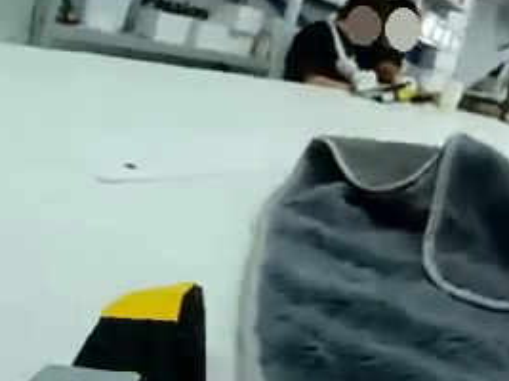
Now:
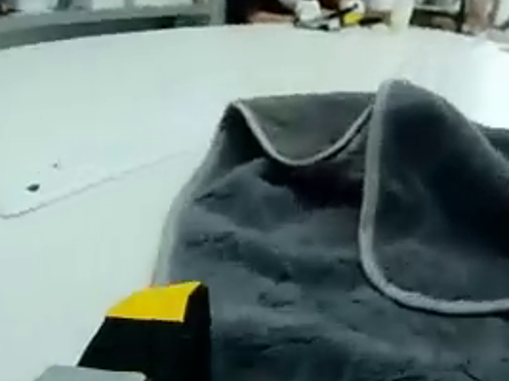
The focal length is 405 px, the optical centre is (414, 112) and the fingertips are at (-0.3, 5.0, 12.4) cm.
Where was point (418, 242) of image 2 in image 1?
[470, 256]
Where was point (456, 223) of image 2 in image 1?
[501, 247]
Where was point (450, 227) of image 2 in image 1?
[497, 250]
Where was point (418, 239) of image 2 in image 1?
[470, 254]
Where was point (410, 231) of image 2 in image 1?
[464, 248]
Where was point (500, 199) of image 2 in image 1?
out of view
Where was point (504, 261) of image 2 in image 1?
out of view
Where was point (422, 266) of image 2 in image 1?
[472, 272]
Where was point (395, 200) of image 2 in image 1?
[454, 225]
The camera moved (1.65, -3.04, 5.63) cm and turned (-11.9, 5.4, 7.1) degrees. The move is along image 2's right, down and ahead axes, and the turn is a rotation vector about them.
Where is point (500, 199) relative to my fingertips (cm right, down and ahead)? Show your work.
Same point in image 1: out of view, so can't triangulate
Depth by eye ≈ 20.3 cm
Right of the camera ≈ 4.5 cm
Down from the camera ≈ 4.5 cm
Offset = (right, down, depth) - fingertips = (4.5, 4.5, 20.3) - (-0.3, 5.0, 12.4) = (4.8, -0.5, 7.9) cm
Between the fingers? no
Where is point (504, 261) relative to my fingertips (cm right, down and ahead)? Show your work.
Same point in image 1: out of view, so can't triangulate
Depth by eye ≈ 19.5 cm
Right of the camera ≈ 4.6 cm
Down from the camera ≈ 7.7 cm
Offset = (right, down, depth) - fingertips = (4.6, 7.7, 19.5) - (-0.3, 5.0, 12.4) = (4.9, 2.7, 7.1) cm
Between the fingers? no
